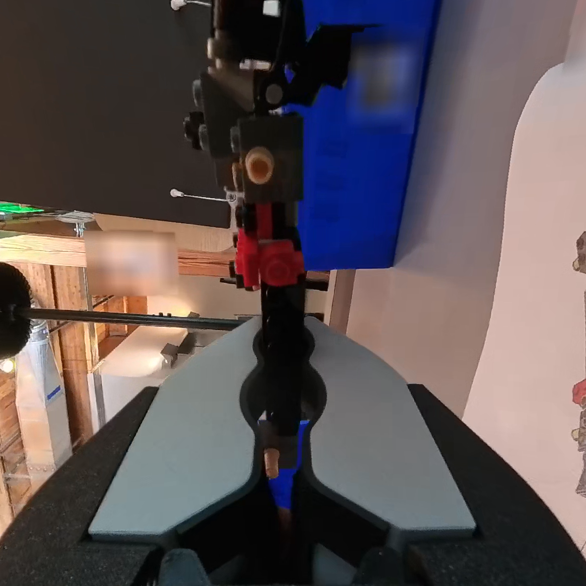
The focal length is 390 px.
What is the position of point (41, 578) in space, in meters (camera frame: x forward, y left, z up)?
(0.051, 0.037, -0.043)

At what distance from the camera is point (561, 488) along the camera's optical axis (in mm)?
126

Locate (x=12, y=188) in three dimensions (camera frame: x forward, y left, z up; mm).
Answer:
(615, 433, 153)

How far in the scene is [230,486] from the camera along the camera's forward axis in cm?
6.6

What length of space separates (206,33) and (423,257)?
0.414m

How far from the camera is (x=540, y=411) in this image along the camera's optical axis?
5.61 inches

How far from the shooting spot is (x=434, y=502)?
64mm

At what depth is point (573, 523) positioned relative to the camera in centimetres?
11.9

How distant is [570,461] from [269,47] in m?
0.148

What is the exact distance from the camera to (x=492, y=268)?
19.4 cm

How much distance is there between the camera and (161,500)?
0.064 meters

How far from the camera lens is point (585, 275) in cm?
13.2

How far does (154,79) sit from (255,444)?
22.56 inches

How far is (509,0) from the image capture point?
0.217 m

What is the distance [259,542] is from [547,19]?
0.223m

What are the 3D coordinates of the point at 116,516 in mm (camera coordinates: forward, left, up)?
(61, 30, -38)
